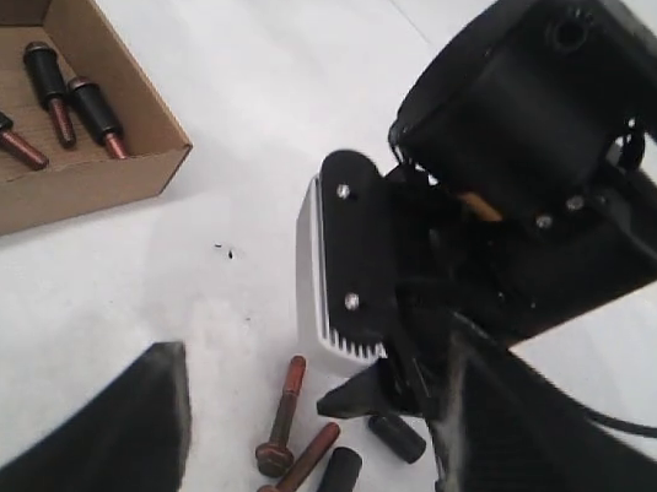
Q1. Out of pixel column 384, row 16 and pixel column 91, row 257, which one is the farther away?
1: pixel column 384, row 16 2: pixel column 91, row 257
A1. 1: pixel column 384, row 16

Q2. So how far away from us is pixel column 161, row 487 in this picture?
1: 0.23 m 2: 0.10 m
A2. 2: 0.10 m

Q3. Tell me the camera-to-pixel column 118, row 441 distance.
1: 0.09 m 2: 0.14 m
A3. 1: 0.09 m

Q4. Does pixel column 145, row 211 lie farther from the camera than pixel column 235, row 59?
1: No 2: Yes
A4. 1: No

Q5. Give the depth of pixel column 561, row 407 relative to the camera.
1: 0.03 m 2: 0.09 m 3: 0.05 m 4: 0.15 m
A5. 2: 0.09 m

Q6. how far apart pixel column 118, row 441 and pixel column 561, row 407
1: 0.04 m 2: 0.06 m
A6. 2: 0.06 m

